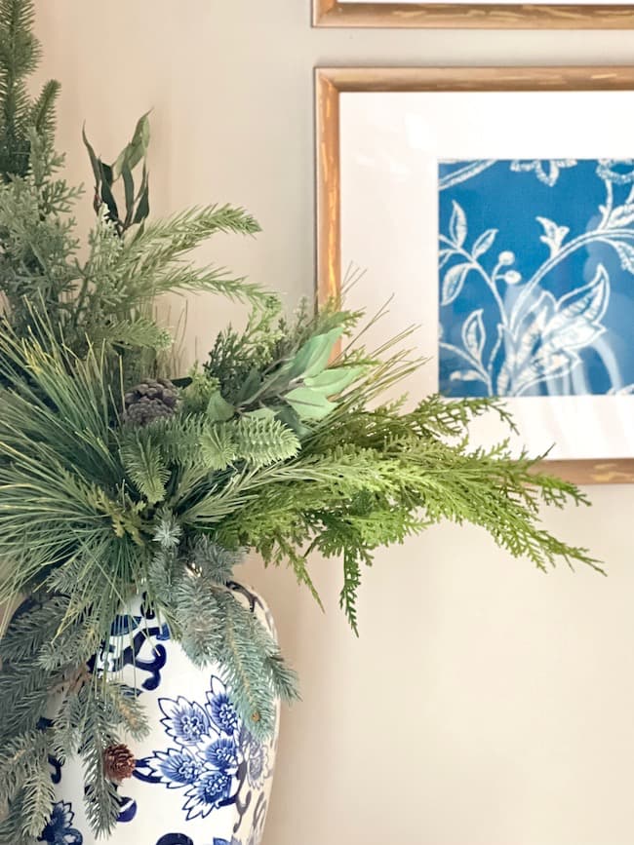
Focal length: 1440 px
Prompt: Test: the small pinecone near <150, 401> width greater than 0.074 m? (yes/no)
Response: no

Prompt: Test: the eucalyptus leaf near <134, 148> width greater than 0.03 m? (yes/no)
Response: no

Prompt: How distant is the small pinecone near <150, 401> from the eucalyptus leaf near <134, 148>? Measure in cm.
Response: approx. 29.6 cm

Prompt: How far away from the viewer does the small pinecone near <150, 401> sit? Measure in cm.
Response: approx. 117.7 cm

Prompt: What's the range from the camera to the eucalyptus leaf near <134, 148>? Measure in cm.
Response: approx. 134.8 cm

